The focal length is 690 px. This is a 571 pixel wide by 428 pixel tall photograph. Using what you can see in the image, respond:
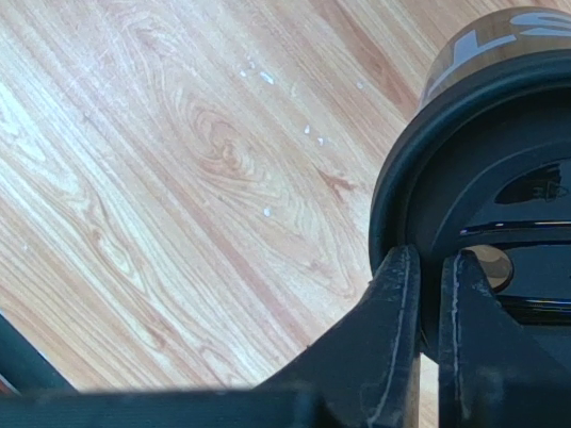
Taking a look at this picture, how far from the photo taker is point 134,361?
0.450 meters

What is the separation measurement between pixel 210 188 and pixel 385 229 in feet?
0.923

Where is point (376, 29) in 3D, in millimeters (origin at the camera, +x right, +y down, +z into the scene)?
(54, -109, 397)

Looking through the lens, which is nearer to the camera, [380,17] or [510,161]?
[510,161]

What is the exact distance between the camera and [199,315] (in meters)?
0.441

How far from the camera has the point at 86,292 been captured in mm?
445

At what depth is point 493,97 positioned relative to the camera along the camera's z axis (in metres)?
0.137

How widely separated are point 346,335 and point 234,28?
0.337 metres

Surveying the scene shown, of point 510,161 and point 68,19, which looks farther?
point 68,19

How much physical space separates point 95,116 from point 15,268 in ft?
0.338

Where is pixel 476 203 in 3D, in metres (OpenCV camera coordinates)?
(0.038, -0.002, 0.134)

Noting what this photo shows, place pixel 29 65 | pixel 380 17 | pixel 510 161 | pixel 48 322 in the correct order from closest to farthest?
pixel 510 161 → pixel 380 17 → pixel 29 65 → pixel 48 322

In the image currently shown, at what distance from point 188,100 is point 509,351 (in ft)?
1.156

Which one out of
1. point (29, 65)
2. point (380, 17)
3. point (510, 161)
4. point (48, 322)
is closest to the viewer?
point (510, 161)

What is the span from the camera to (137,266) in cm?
43.9

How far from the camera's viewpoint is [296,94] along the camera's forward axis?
1.343ft

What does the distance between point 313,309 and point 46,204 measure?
0.550 feet

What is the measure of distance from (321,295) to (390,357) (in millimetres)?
347

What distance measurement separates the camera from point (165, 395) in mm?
37

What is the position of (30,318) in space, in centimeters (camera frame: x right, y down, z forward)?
(-14.8, 6.2, 45.1)

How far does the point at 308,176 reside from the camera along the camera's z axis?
418 millimetres

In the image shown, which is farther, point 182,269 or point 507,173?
point 182,269

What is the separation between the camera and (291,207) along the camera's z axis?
1.386ft
